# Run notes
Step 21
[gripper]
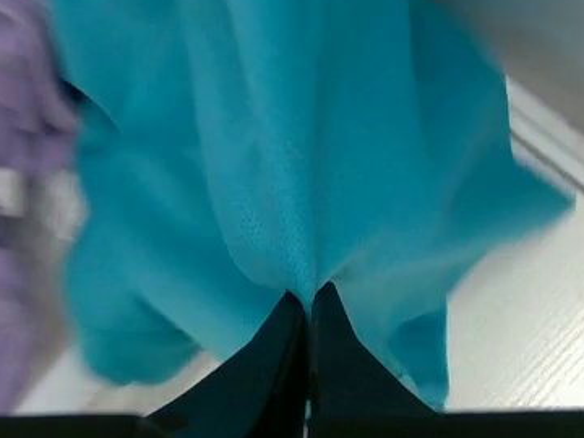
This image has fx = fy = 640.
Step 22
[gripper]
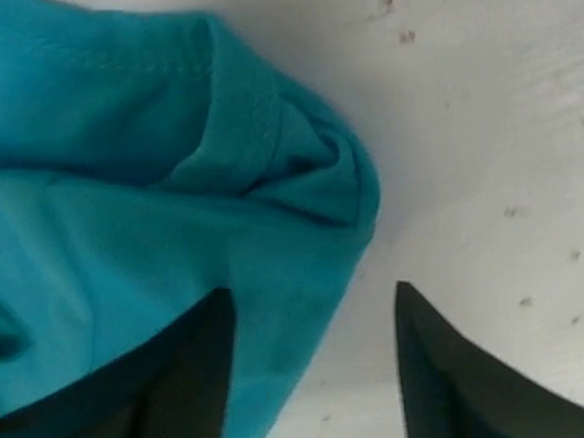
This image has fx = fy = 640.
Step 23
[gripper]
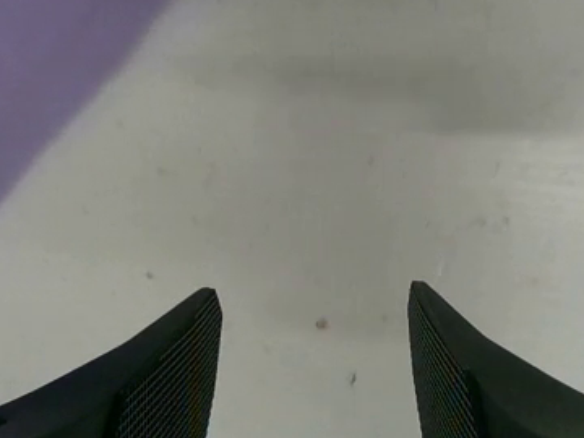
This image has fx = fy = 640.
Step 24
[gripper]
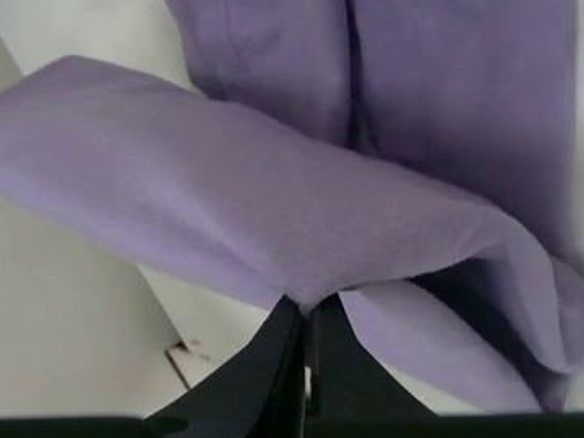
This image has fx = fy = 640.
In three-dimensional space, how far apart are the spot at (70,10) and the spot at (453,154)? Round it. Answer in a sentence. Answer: Measured point to point, the spot at (70,10) and the spot at (453,154) are 14 in apart.
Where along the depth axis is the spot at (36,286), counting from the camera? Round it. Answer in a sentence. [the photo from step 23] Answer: From the lens, the spot at (36,286) is about 11 in away.
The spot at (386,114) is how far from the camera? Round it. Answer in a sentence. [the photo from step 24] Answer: The depth at the spot at (386,114) is 11 in.
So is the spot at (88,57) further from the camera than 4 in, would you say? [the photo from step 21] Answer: Yes
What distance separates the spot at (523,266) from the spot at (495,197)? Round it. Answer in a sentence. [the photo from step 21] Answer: The straight-line distance between the spot at (523,266) and the spot at (495,197) is 2 in.
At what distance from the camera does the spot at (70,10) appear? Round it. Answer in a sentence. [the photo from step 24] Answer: The spot at (70,10) sits 20 in from the camera.
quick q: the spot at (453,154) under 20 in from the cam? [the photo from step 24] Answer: Yes
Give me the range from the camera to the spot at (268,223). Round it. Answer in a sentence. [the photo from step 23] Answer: The spot at (268,223) is at a depth of 9 in.
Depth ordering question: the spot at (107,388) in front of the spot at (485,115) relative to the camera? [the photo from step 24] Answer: No
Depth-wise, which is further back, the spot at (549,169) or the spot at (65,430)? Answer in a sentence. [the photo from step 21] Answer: Between the spot at (549,169) and the spot at (65,430), the one lying at greater depth is the spot at (549,169).
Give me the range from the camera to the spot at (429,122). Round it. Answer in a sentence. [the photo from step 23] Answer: The depth at the spot at (429,122) is 7 in.
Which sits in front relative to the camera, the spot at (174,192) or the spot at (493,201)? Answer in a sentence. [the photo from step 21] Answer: Of the two, the spot at (174,192) and the spot at (493,201), the one nearest the camera is the spot at (174,192).
